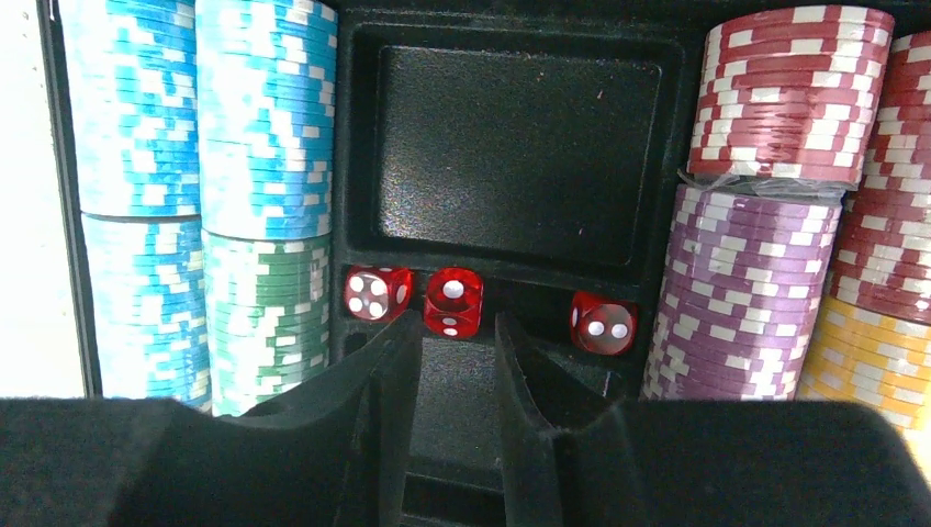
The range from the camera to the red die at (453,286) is 15.6 cm.
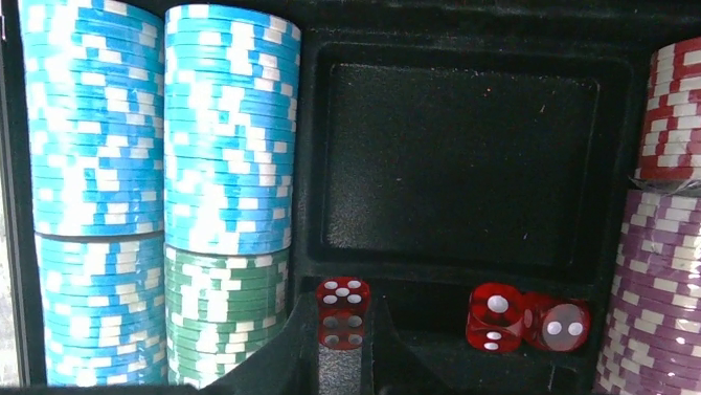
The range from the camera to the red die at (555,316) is 14.8 cm.
